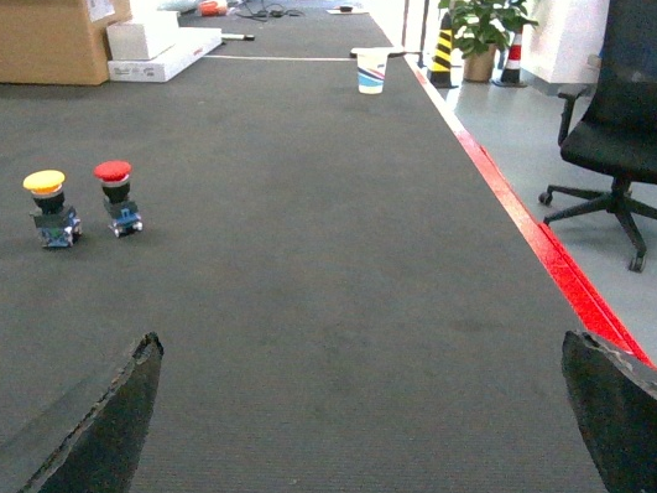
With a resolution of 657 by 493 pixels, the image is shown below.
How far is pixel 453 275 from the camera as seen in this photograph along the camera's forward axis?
51.2 cm

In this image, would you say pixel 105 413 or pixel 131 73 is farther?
pixel 131 73

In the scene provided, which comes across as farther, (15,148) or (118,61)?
(118,61)

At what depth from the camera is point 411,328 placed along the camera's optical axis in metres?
0.435

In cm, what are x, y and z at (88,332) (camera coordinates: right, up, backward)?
(-20.4, -7.3, -41.6)

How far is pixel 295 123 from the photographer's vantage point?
0.923 m

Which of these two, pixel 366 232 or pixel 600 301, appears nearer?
pixel 600 301

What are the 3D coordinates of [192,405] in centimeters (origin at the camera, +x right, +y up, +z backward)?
(-9.8, -11.4, -35.5)

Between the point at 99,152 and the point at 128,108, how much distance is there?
0.798 ft

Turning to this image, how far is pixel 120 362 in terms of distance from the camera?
0.284ft

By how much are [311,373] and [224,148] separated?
51.8cm

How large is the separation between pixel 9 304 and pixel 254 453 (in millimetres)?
282

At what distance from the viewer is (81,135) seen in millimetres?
836

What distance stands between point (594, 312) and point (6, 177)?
746 millimetres

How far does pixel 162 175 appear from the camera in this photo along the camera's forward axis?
707 mm

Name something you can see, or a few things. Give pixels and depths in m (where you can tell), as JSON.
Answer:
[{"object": "black office chair", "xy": [635, 134]}, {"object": "dark mat", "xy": [330, 306], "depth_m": 0.458}]

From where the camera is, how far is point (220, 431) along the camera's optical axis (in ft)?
1.111

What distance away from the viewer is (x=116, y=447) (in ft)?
0.263
